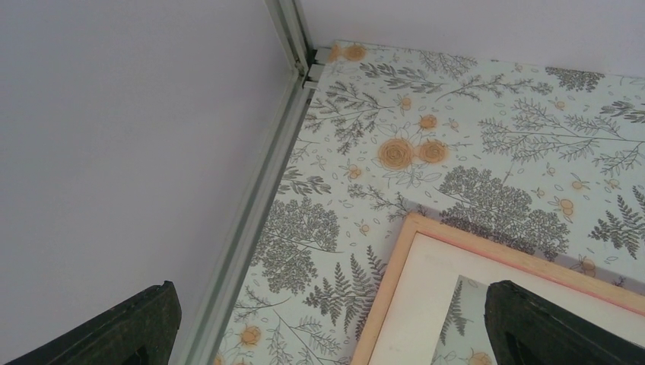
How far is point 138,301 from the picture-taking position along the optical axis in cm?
7.8

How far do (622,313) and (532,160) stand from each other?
15.8 cm

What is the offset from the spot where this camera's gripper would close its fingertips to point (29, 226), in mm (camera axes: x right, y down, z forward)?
(-179, -7, 101)

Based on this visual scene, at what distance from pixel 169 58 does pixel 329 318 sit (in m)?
0.28

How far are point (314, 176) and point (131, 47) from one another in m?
0.22

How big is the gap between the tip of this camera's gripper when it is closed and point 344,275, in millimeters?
255

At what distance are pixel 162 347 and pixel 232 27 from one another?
31.8cm

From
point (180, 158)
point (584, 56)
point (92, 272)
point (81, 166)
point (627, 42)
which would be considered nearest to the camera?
point (81, 166)

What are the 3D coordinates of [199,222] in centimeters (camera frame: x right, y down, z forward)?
(-13.4, 4.4, 35.4)

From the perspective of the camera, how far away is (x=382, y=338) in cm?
30.6

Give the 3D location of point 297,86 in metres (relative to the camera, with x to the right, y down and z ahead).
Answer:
(-0.037, -0.134, 0.463)

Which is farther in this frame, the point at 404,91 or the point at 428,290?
the point at 404,91

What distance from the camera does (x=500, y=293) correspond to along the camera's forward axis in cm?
8.5

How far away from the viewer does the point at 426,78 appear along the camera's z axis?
0.41 m

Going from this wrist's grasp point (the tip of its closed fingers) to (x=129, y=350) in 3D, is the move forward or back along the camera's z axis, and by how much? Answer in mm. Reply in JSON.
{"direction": "back", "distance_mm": 22}

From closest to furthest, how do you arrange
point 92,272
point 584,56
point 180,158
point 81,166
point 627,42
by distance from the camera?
point 81,166 → point 92,272 → point 180,158 → point 627,42 → point 584,56

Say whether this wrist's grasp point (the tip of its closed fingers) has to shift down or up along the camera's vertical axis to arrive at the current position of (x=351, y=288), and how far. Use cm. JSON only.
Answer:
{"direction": "down", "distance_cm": 7.5}

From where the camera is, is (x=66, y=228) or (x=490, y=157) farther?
(x=490, y=157)

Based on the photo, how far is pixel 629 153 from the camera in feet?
1.10

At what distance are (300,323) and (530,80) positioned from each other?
37.8cm

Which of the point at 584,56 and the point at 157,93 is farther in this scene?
the point at 584,56

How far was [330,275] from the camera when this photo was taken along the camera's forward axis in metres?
0.34

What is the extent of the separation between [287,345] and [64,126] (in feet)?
0.87

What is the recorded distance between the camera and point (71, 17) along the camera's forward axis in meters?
0.19

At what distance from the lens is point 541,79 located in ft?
1.25

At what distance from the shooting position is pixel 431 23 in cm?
38.3

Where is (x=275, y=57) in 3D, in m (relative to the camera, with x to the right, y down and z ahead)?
(-0.062, -0.159, 0.422)
